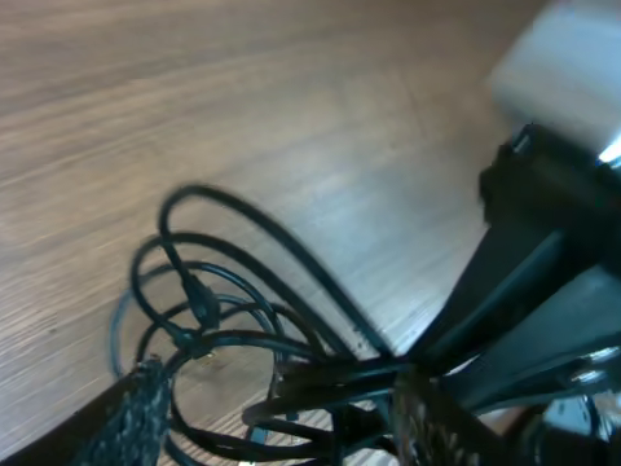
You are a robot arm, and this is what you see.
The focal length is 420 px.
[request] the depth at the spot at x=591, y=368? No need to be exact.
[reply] 6 inches
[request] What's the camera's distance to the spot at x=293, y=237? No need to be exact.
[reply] 16 inches
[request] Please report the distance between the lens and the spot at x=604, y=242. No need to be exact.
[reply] 5 inches
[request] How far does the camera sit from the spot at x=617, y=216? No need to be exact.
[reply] 5 inches
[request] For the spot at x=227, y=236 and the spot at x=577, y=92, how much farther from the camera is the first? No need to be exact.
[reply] 11 inches
